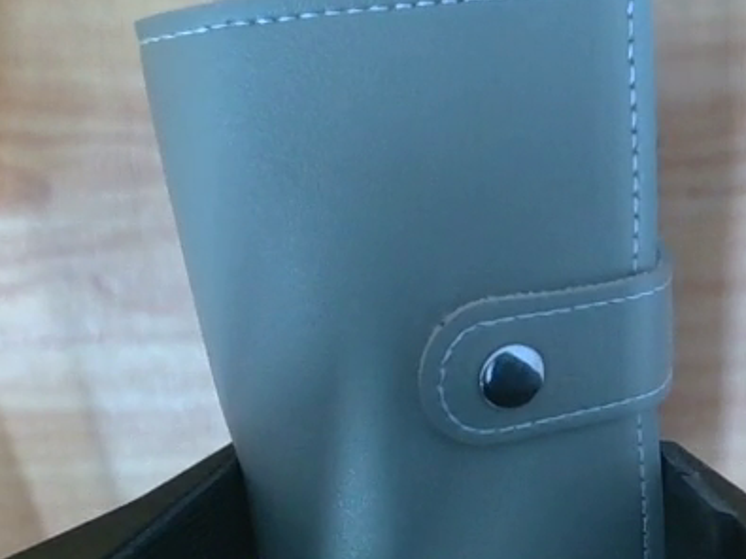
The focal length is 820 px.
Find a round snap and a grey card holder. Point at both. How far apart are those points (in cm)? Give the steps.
Round snap: at (512, 369), depth ≈ 10.9 cm
Grey card holder: at (406, 121), depth ≈ 10.0 cm
Gap in the image plane ≈ 3.3 cm
Depth gap = 10.9 − 10.0 = 0.9 cm
Straight-line distance = √(gap in the image plane² + depth gap²) = √(3.3² + 0.9²) = 3.4 cm
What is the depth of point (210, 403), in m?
0.156
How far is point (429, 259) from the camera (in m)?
0.105
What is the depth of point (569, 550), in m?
0.119
